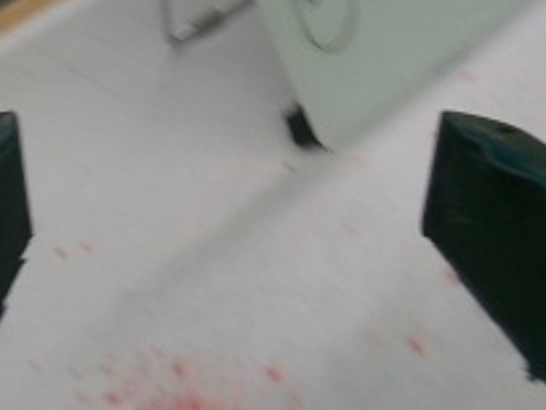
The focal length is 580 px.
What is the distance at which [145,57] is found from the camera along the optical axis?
386 millimetres

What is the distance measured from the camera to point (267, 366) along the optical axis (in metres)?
0.213

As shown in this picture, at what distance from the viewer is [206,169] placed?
11.49 inches

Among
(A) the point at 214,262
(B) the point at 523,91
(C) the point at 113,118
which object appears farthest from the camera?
(C) the point at 113,118

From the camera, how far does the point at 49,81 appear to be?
39.0 centimetres

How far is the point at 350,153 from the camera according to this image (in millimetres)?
285

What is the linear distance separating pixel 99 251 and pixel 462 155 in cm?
20.0

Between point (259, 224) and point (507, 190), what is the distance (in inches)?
6.77

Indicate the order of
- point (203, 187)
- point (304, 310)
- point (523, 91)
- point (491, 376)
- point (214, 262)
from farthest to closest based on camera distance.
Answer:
point (523, 91) → point (203, 187) → point (214, 262) → point (304, 310) → point (491, 376)

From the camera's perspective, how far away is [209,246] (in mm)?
256

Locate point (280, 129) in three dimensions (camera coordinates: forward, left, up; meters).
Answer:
(0.304, -0.003, 0.040)

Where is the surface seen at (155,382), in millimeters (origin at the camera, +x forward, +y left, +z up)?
(215, 44, -66)

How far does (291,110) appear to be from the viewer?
1.028 ft

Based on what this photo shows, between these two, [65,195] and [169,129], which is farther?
[169,129]

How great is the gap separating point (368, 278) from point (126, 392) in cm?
10.2

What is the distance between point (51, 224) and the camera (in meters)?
0.284

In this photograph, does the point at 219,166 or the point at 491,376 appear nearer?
the point at 491,376

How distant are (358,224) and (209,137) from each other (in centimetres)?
10.2

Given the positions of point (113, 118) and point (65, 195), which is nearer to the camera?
point (65, 195)

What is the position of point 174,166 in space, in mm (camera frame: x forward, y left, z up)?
(299, 52, 20)

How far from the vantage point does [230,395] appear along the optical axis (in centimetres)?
20.7

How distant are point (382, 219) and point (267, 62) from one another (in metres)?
0.146

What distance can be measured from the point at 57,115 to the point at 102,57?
0.217 ft
